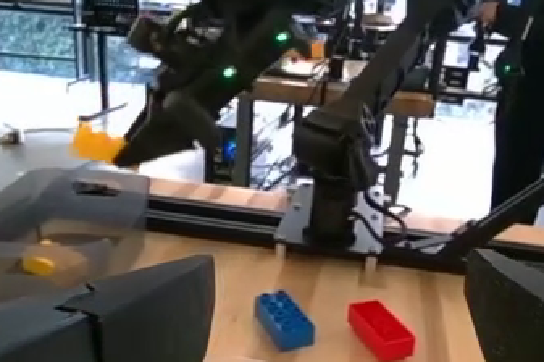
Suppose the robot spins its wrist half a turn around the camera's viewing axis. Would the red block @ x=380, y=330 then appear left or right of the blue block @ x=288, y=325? left
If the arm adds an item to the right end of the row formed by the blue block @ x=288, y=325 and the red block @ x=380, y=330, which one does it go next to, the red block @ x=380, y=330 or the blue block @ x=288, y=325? the red block
